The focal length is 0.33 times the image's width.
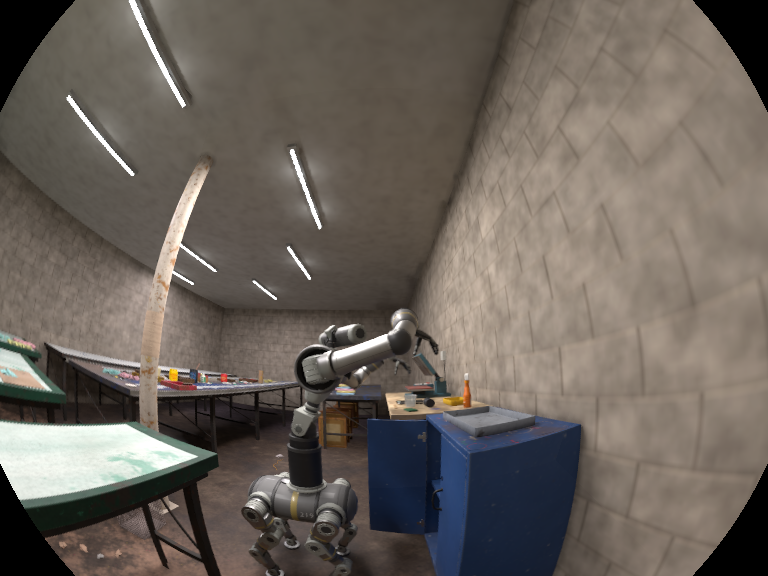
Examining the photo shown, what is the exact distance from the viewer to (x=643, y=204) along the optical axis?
0.403 m

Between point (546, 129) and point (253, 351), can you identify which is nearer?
point (546, 129)

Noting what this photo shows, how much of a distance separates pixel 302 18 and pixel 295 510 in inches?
95.72

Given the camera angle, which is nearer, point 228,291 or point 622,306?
point 622,306

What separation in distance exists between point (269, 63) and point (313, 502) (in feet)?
7.713

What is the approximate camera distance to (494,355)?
56.98 inches

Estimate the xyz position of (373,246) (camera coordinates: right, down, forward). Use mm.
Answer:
(-143, -564, 3428)

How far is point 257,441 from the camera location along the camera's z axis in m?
2.925

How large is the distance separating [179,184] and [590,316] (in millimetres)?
3270

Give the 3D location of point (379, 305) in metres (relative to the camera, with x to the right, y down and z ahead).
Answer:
(-0.114, 0.442, 6.415)

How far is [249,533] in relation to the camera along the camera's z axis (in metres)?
0.896

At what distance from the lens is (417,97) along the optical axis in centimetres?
135.4

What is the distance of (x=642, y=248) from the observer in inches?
16.91

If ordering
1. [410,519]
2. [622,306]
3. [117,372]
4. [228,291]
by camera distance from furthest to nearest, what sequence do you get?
[228,291] > [117,372] > [410,519] > [622,306]

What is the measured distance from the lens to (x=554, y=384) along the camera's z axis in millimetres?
829

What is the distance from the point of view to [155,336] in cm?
116.4

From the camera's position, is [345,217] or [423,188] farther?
[345,217]

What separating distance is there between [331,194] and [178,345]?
536.6 centimetres

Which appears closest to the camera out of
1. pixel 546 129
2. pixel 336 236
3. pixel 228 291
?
pixel 546 129

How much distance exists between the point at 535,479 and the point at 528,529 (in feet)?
0.736

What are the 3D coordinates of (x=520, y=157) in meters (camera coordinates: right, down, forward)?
(0.689, -0.659, 1.040)

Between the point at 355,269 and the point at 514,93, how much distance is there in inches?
138.53

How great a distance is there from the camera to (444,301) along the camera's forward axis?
2.741 m
